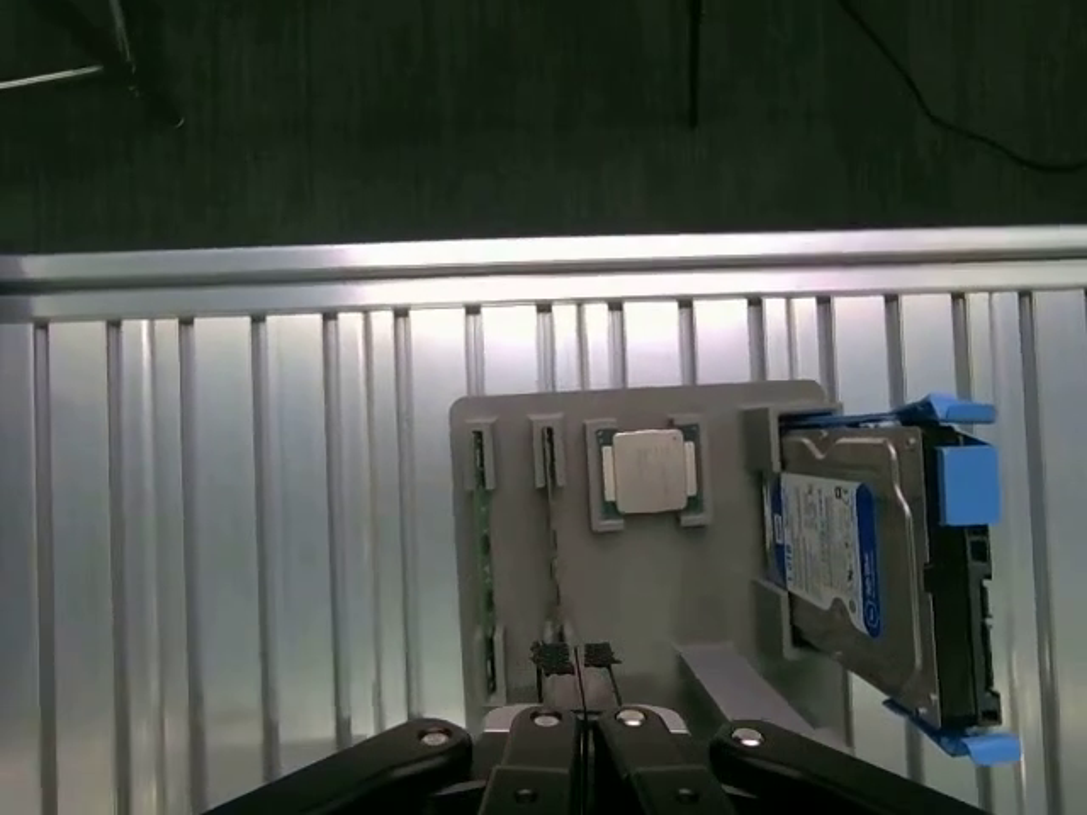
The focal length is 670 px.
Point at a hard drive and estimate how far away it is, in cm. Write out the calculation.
Position in the image: (885, 578)
Opposite edges: (871, 426), (889, 694)
Apparent span = sqrt((889 - 871)^2 + (694 - 426)^2) = 269 px
True span ≈ 10.0 cm
Depth = focal length * true span / apparent span = 670 * 10.0 / 269 = 24.9 cm
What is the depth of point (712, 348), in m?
0.377
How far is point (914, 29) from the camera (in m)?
1.298
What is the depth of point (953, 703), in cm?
21.9
